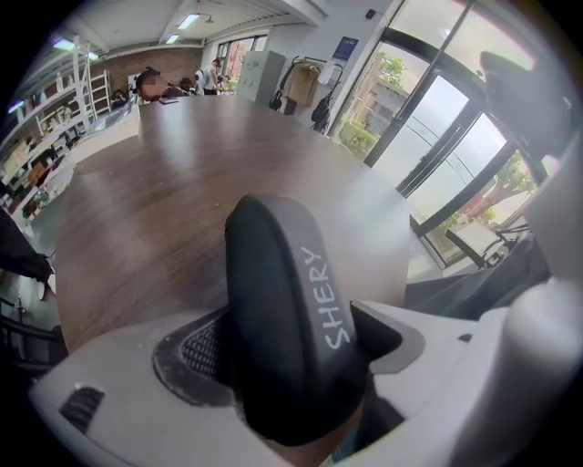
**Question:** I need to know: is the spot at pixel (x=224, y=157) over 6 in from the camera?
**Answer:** yep

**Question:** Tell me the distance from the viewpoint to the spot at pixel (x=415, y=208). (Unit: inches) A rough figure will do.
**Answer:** 77 in

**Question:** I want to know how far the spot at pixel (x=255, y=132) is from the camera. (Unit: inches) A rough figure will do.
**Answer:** 12 in

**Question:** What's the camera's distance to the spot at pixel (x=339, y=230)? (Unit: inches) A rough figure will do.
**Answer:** 8 in

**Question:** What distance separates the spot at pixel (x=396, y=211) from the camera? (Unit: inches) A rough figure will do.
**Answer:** 13 in

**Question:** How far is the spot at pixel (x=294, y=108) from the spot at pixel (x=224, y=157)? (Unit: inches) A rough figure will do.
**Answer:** 116 in

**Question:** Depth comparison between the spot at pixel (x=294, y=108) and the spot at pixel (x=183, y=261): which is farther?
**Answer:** the spot at pixel (x=294, y=108)

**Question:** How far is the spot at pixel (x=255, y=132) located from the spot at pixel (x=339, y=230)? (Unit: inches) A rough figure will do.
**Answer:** 13 in

